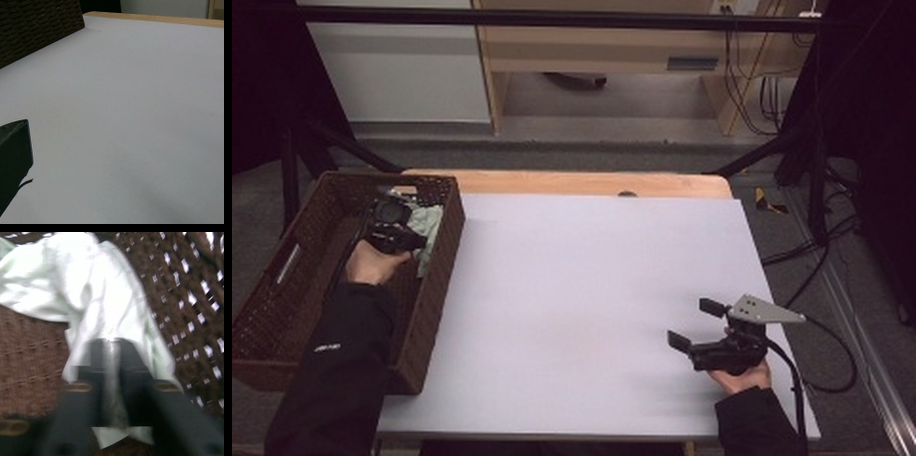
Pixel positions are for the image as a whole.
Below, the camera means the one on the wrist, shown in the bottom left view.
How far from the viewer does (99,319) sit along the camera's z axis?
102 millimetres

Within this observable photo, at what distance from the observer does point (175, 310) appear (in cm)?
11.6

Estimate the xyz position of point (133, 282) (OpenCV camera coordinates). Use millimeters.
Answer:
(13, -36, 123)

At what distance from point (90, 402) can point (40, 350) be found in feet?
0.362

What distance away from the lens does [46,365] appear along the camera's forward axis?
15.6 cm

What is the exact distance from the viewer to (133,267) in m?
0.141

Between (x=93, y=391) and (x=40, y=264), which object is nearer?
(x=93, y=391)

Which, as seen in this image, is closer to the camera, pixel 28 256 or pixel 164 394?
pixel 164 394

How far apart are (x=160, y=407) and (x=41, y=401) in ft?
0.367

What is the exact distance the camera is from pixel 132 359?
0.085 metres

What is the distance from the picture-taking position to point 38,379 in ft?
0.499

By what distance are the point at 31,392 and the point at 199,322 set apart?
123 millimetres

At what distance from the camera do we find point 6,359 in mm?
153

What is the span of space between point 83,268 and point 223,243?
0.065 metres

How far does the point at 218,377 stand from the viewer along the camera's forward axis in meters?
0.097

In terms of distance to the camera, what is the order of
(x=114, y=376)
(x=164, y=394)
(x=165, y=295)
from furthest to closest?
(x=165, y=295)
(x=114, y=376)
(x=164, y=394)

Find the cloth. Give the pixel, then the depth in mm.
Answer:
(44,283), 152 mm

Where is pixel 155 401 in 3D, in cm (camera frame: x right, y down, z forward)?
(1.4, 1.8, 6.7)
